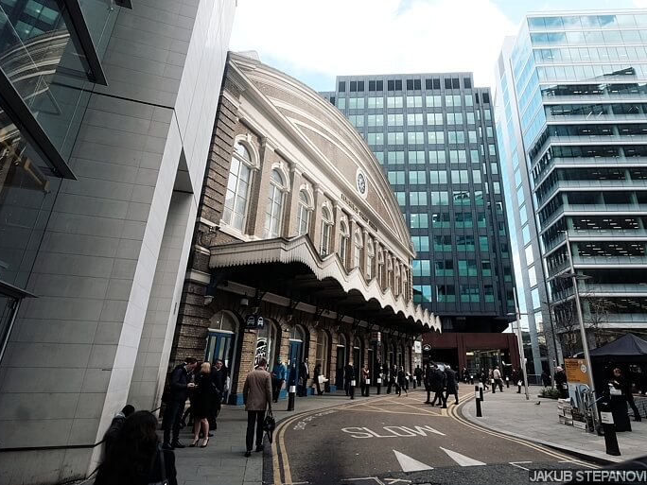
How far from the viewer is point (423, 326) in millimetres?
32934

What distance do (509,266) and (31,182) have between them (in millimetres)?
66835

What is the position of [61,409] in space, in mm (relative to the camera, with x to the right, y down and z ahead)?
(-3997, 2560, 5367)

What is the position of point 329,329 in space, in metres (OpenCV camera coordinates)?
(0.37, 5.18, 20.89)

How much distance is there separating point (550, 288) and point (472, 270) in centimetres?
1126

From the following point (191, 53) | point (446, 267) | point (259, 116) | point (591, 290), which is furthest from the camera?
point (446, 267)

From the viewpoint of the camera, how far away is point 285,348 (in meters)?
16.4

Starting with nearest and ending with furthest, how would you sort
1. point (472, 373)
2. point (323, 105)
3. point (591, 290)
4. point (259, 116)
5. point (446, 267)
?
point (259, 116) → point (323, 105) → point (591, 290) → point (472, 373) → point (446, 267)

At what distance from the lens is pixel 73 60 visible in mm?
5447

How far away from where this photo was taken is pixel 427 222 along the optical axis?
204ft

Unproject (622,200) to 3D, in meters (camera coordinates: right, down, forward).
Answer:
(39.19, -5.44, 45.97)

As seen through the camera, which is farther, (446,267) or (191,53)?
(446,267)

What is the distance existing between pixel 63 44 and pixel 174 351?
8862mm

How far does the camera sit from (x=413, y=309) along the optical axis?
2751 cm

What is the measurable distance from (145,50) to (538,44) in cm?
6886

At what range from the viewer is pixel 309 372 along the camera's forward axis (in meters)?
19.0

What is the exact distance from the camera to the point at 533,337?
5321 centimetres

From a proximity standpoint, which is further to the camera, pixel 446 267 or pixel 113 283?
pixel 446 267

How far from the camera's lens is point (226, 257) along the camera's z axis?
12664 millimetres

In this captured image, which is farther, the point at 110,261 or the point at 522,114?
the point at 522,114

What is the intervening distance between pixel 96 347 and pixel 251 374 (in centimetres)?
274

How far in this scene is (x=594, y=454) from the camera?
707 centimetres

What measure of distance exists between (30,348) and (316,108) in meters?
20.1
